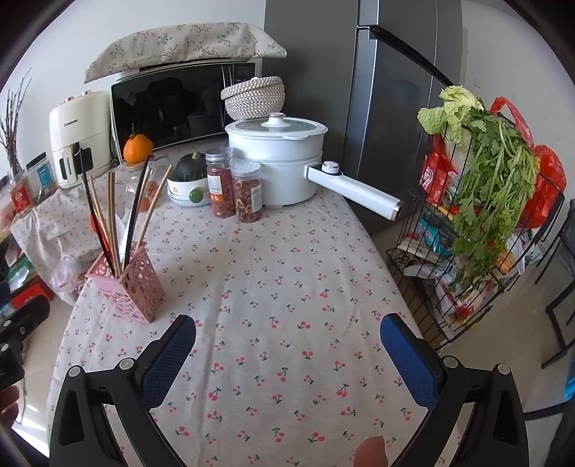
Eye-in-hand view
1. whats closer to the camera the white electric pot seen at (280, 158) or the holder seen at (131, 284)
The holder.
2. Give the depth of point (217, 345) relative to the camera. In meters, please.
Roughly 0.261 metres from the viewpoint.
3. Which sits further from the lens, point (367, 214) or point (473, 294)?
Point (367, 214) sits farther back.
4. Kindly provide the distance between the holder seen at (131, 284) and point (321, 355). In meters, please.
Around 0.261 metres.
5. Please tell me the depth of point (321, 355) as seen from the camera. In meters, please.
0.258 metres.
